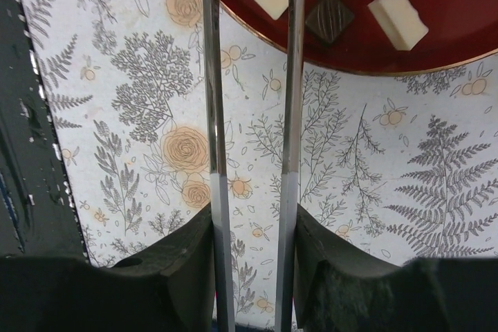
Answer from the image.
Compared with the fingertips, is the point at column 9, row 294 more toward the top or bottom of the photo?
Bottom
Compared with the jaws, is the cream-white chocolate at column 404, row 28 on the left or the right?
right
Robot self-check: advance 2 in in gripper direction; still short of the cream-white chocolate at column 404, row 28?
Yes
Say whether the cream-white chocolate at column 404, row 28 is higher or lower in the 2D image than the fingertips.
Higher
